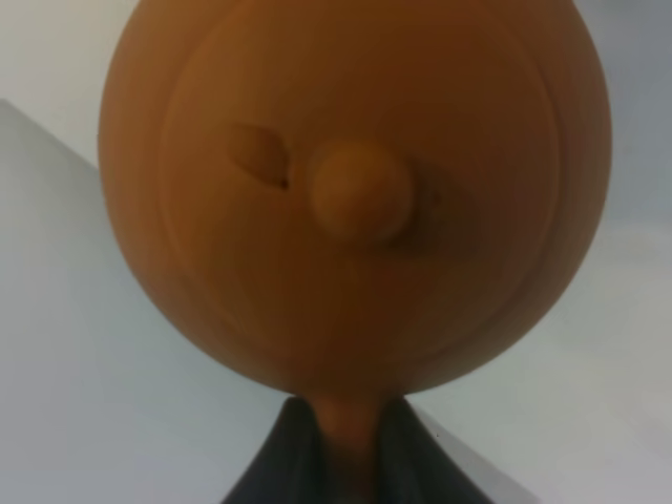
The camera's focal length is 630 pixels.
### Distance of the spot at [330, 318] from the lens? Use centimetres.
9.7 centimeters

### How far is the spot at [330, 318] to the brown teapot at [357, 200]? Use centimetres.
2.1 centimeters

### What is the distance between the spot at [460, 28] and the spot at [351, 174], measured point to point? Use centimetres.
2.5 centimeters

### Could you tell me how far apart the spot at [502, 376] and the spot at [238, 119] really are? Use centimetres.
22.7 centimeters

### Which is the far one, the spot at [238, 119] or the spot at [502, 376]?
the spot at [502, 376]

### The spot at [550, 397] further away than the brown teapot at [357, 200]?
yes

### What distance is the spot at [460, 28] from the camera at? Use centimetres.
8.7 centimeters

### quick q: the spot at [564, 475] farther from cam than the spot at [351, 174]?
yes

